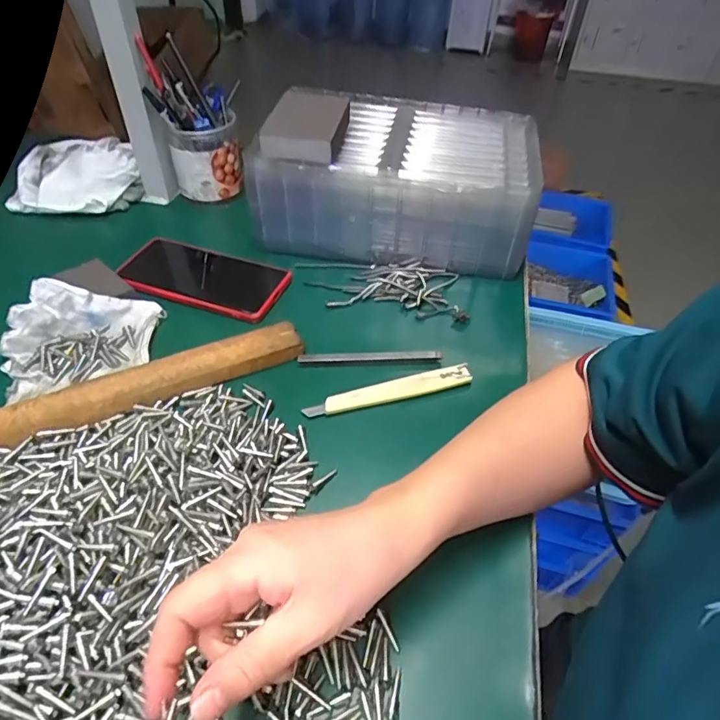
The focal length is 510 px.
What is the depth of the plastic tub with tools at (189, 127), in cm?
57.9
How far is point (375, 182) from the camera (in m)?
0.506
